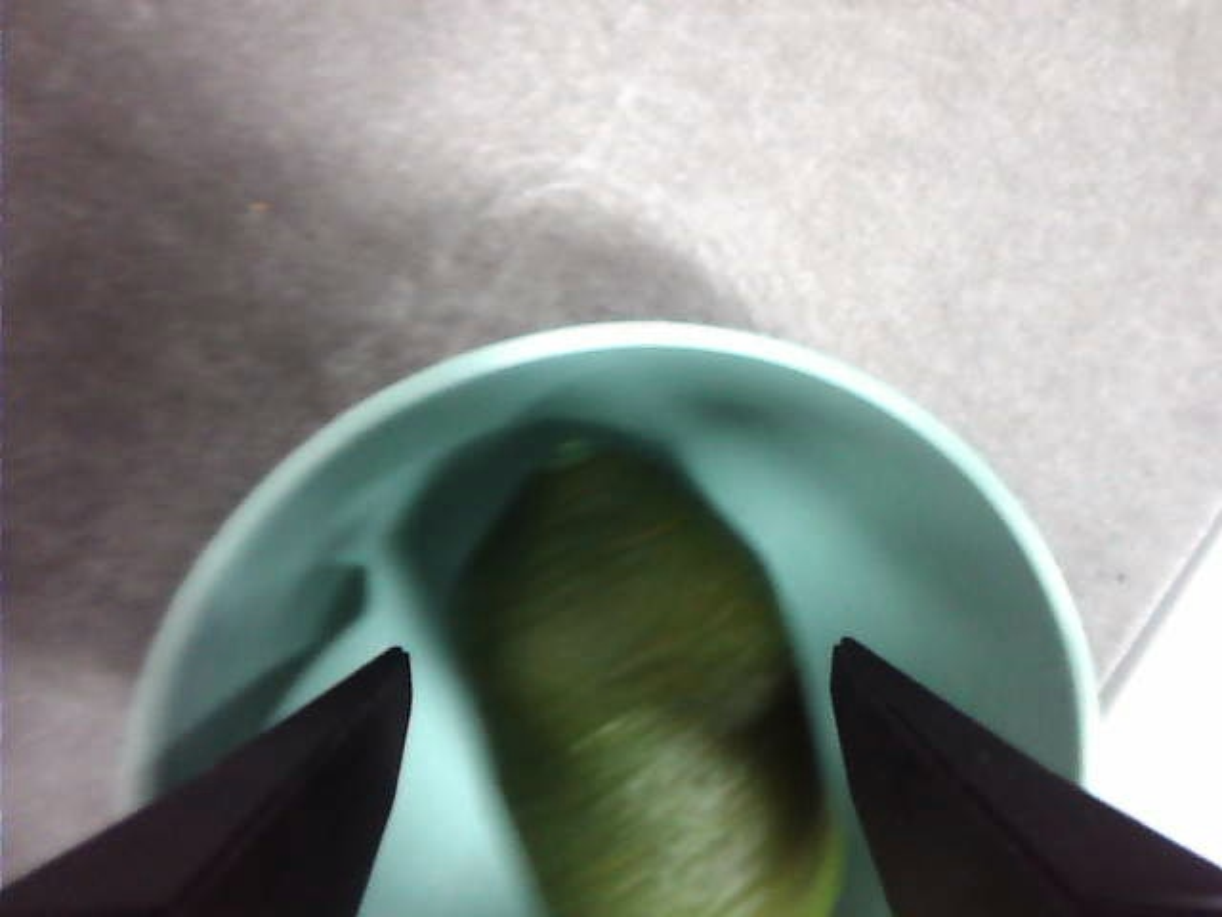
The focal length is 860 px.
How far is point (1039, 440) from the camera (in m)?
0.172
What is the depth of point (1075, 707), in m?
0.115
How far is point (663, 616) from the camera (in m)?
0.113
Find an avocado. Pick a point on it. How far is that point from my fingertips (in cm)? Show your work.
Where the fingertips would meet: pixel (632, 667), depth ≈ 12.3 cm
Avocado: pixel (642, 696), depth ≈ 11.0 cm
Ahead = object depth - fingertip depth = 11.0 - 12.3 = -1.3 cm
Right of the fingertips ≈ 0.1 cm
Down from the fingertips ≈ 0.0 cm
Total distance = √(ahead² + right² + down²) = √((-1.3)² + 0.1² + 0.0²) = 1.3 cm
